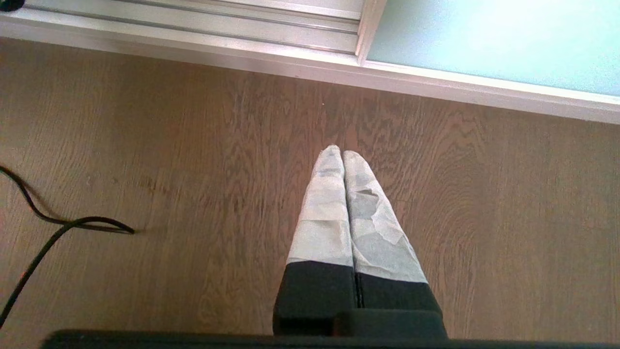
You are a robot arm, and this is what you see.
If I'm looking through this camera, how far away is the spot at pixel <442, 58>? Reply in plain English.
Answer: The z-distance from the camera to the spot at pixel <442, 58> is 20.5 inches.
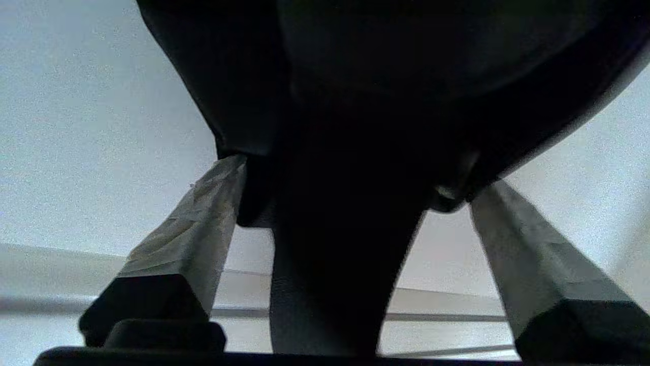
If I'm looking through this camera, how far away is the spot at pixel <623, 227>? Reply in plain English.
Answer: The z-distance from the camera to the spot at pixel <623, 227> is 18.0 inches.
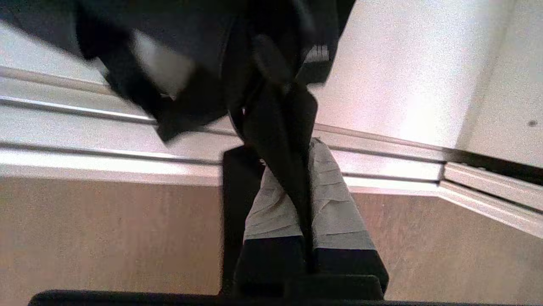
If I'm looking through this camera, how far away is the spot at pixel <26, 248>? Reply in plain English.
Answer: The z-distance from the camera to the spot at pixel <26, 248> is 12.9 inches.
